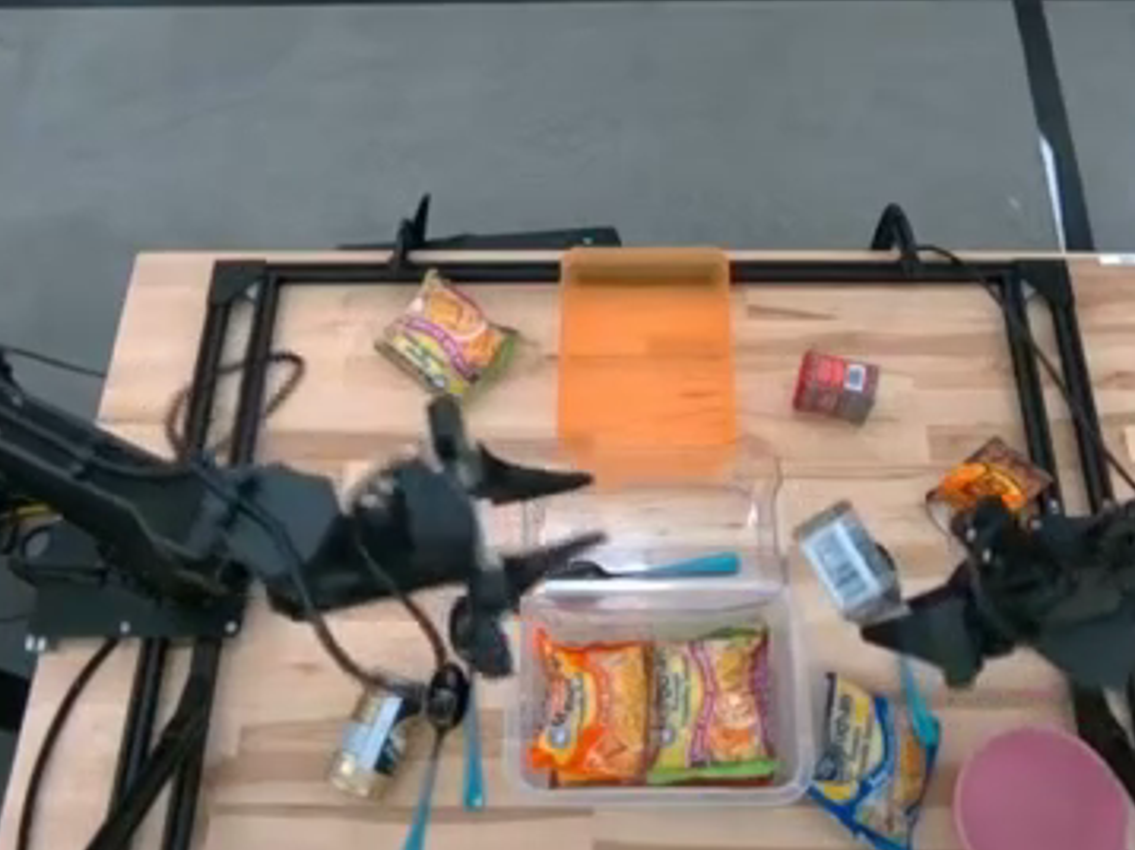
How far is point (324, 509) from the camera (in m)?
0.55
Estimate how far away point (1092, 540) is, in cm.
91.2
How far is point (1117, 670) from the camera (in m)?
0.61
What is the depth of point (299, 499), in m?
0.56
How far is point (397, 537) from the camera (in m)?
0.61
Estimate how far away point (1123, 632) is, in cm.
60.4
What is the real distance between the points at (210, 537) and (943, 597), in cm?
48.2
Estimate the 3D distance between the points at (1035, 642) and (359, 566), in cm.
46.5
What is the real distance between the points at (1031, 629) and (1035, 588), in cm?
2.9
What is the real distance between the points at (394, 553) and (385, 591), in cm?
2.9
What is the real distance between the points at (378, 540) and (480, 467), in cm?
7.9
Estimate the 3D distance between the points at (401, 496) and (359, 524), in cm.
5.2
